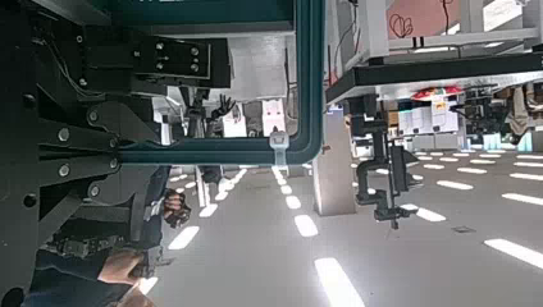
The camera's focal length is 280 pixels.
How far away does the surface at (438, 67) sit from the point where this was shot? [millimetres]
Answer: 1359 mm
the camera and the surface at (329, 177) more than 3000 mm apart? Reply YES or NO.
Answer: YES
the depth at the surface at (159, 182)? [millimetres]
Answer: 1003 mm
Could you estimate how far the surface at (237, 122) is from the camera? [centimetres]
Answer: 599.2 cm
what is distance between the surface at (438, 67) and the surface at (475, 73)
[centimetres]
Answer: 19.4 cm
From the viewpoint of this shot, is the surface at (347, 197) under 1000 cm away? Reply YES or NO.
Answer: YES
